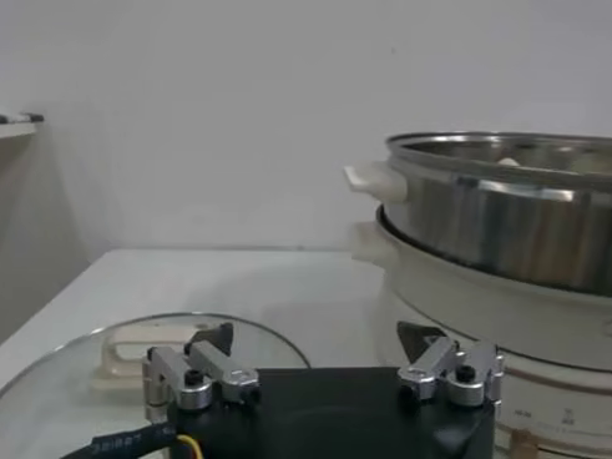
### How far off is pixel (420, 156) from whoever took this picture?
12.2 inches

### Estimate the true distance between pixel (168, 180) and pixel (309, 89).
10.5 inches

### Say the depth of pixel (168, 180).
26.1 inches

